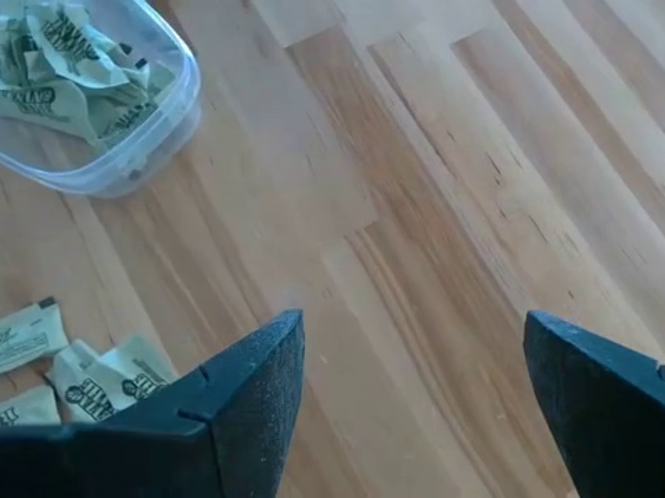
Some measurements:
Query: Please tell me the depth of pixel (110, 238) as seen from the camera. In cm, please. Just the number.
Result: 24.1
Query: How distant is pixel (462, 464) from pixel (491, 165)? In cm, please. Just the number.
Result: 16.1
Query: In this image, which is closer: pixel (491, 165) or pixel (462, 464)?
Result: pixel (462, 464)
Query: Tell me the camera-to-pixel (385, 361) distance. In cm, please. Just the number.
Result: 22.6
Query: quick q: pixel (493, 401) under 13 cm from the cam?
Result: Nope
